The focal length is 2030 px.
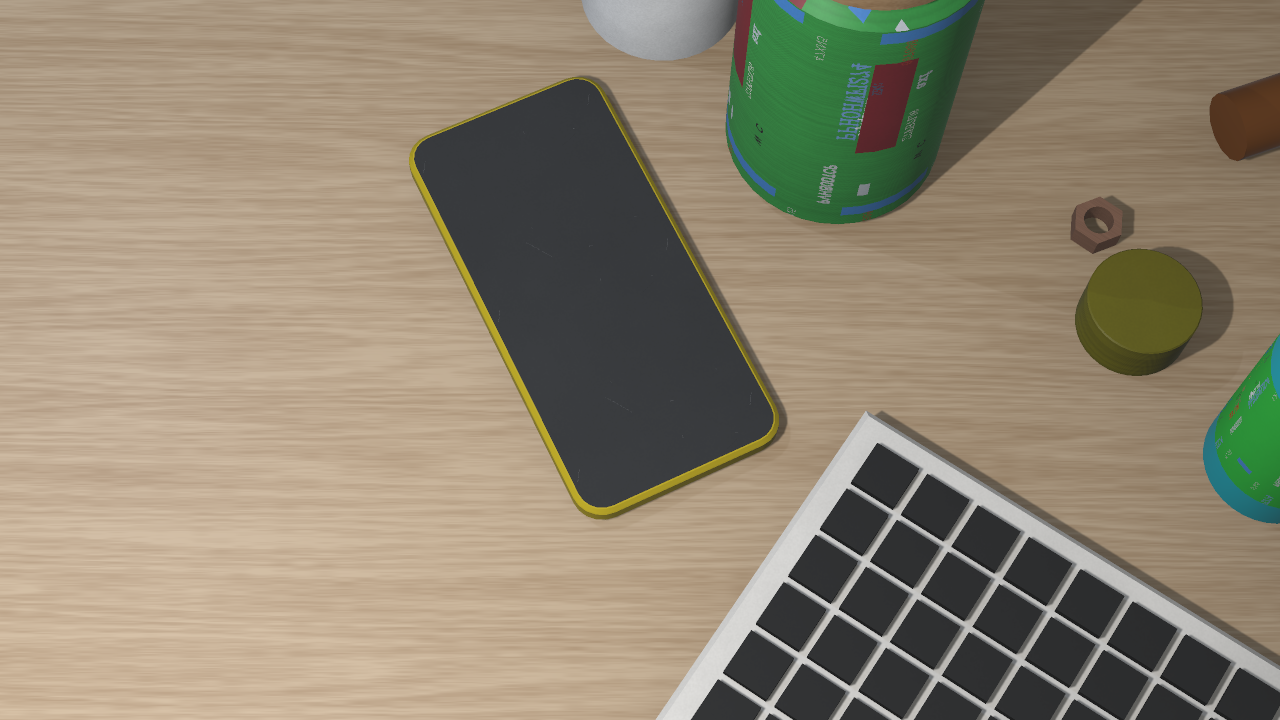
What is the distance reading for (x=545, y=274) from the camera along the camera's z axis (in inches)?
27.27

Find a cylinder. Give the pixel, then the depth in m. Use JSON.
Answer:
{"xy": [1138, 312], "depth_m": 0.677}

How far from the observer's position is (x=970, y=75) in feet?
2.41

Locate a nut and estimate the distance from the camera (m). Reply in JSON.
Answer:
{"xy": [1101, 213], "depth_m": 0.709}

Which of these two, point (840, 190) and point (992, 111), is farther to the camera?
point (992, 111)

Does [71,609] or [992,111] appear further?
[992,111]

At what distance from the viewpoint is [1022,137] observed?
72.5cm

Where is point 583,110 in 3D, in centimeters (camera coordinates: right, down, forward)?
(-2.0, -8.8, 71.8)

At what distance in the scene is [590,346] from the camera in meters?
0.68

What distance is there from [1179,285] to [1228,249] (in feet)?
0.13

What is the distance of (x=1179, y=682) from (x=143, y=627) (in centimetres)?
32.9

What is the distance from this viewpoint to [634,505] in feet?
2.18

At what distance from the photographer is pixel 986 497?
0.66 m

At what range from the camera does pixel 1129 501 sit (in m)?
0.67

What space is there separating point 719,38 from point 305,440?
21.0 centimetres

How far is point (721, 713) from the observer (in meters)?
0.63

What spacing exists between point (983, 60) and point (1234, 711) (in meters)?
0.25

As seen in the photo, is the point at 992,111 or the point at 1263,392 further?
the point at 992,111

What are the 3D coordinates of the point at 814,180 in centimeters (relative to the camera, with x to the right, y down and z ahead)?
(5.8, -6.0, 67.8)
